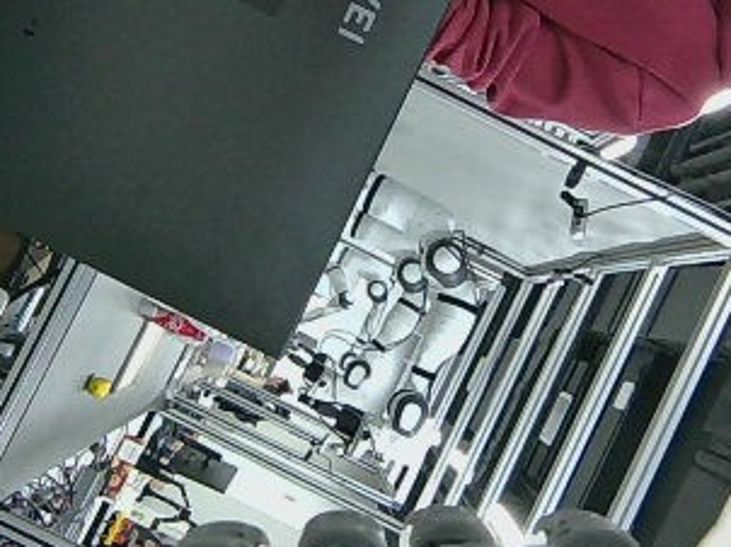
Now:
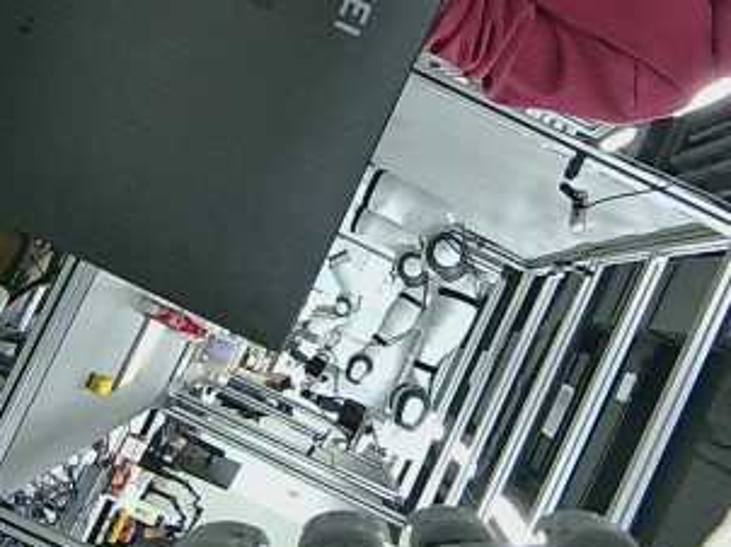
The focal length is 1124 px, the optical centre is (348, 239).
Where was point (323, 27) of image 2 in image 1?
[326, 34]
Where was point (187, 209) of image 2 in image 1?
[188, 214]
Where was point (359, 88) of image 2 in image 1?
[361, 95]
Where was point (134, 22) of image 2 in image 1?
[137, 27]
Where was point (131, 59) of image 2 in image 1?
[135, 63]
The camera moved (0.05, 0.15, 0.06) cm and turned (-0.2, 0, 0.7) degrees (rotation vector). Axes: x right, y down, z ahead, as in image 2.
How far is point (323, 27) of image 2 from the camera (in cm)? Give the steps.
Match in image 1: (326, 34)
Lens distortion: small
Without the rotation = (326, 34) rotated by (0.2, 0, -0.7) degrees = (323, 30)
Parallax in y = 30 - 27 = 3 px, too small to triangulate
Estimated depth ~ 72.9 cm
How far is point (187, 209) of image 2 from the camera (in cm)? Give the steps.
Match in image 1: (188, 214)
Lens distortion: small
Without the rotation = (188, 214) rotated by (0.2, 0, -0.7) degrees = (188, 212)
Parallax in y = 212 - 209 = 3 px, too small to triangulate
Estimated depth ~ 75.0 cm
